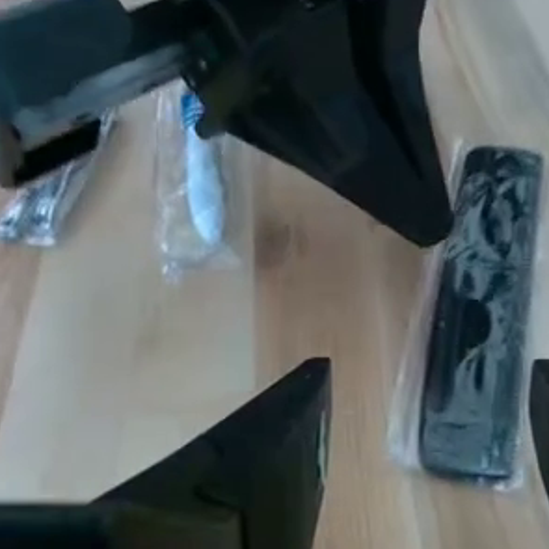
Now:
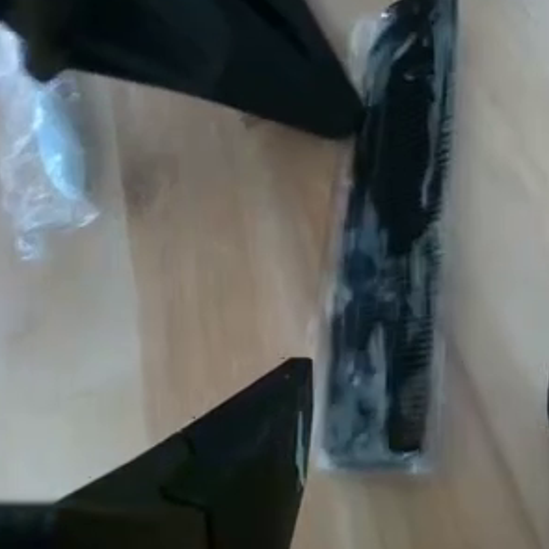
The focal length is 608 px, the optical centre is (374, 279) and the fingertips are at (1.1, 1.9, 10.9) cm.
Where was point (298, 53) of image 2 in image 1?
[415, 173]
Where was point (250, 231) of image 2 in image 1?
[362, 309]
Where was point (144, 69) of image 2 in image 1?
[293, 155]
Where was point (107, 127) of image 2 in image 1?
[245, 191]
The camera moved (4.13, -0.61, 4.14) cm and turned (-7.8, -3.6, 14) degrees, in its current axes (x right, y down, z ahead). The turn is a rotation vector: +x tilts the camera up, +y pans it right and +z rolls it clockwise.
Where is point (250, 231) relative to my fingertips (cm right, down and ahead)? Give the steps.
In image 1: (362, 309)
Lens distortion: small
With the camera's turn undone = (362, 309) rotated by (7.8, 3.6, -14) degrees = (397, 224)
Disparity in x = 397 - 250 = 147 px
Pixels from centre = 397 - 374 = 23 px
Depth = (focal length * move right - pixels from centre * move ahead) / disparity = (608 * 4.13 - 23 * 4.14) / 147 = (2511.04 - 95.22) / 147 = 2415.82 / 147 = 16.4 cm
Right of the camera = (x - centre x) * depth / focal length = (250 - 374) * 16.4 / 608 = -3.3 cm
Down from the camera = (y - centre y) * depth / focal length = (231 - 279) * 16.4 / 608 = -1.3 cm
Offset = (right, down, depth) - fingertips = (-3.3, -1.3, 16.4) - (1.1, 1.9, 10.9) = (-4.4, -3.2, 5.5) cm
Between the fingers? no
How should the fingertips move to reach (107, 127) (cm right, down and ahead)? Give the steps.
In image 1: (245, 191)
Lens distortion: small
With the camera's turn undone = (245, 191) rotated by (7.8, 3.6, -14) degrees = (254, 137)
Disparity in x = 254 - 107 = 147 px
Pixels from centre = 254 - 374 = -120 px
Depth = (focal length * move right - pixels from centre * move ahead) / disparity = (608 * 4.13 - (-120) * 4.14) / 147 = (2511.04 - (-496.8)) / 147 = 3007.84 / 147 = 20.5 cm
Right of the camera = (x - centre x) * depth / focal length = (107 - 374) * 20.5 / 608 = -9.0 cm
Down from the camera = (y - centre y) * depth / focal length = (127 - 279) * 20.5 / 608 = -5.1 cm
Offset = (right, down, depth) - fingertips = (-9.0, -5.1, 20.5) - (1.1, 1.9, 10.9) = (-10.1, -7.0, 9.6) cm
Between the fingers? no
